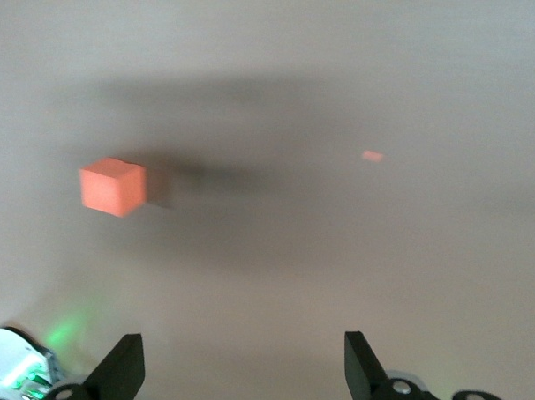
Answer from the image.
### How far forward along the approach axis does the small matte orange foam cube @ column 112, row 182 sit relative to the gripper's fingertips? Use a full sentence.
Counting only the direction the gripper points, the small matte orange foam cube @ column 112, row 182 is ahead of the jaw tips by 25.9 cm.

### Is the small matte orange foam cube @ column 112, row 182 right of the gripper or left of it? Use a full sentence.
With the gripper as reference, the small matte orange foam cube @ column 112, row 182 sits to the left.

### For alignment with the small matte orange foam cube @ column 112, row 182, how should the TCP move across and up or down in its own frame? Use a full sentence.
The alignment correction needed for the small matte orange foam cube @ column 112, row 182 in the gripper's own frame is 17.4 cm to the left and 6.7 cm up.

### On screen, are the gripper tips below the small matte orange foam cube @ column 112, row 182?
Yes.

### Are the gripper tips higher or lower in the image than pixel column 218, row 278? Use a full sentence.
In the image, the gripper tips appear lower than pixel column 218, row 278.

